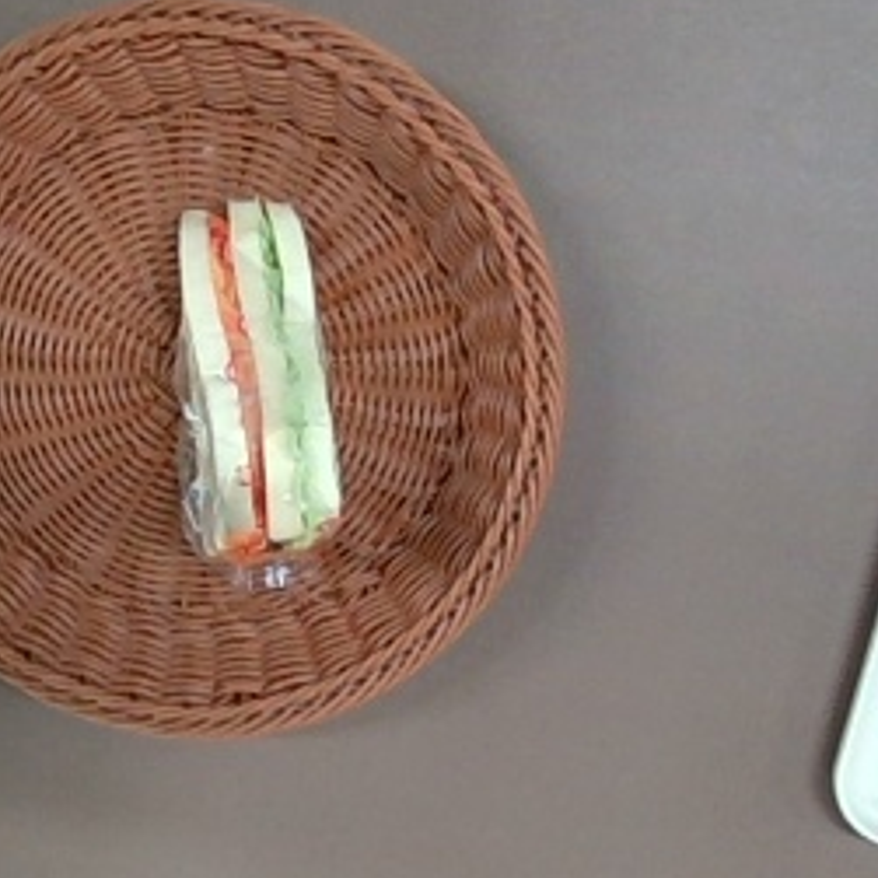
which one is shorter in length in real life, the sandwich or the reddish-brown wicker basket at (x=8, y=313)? The sandwich.
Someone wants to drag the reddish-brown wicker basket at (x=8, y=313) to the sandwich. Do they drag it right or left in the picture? Right.
